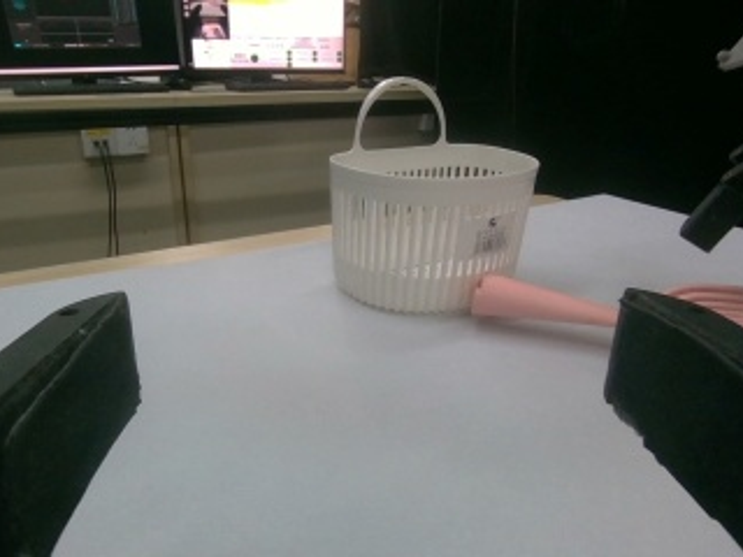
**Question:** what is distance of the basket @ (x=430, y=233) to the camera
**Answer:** approx. 33.2 cm

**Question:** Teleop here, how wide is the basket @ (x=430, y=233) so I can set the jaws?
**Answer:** approx. 14.2 cm

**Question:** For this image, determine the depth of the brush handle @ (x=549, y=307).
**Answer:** approx. 32.1 cm

